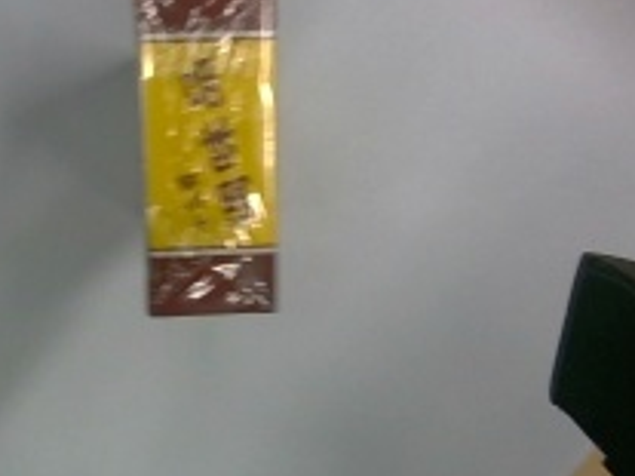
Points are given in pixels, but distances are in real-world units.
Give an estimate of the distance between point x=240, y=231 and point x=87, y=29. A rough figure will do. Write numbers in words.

Five inches.

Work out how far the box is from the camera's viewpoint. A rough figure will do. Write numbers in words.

Four inches.

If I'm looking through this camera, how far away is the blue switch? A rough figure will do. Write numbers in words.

Not in frame.

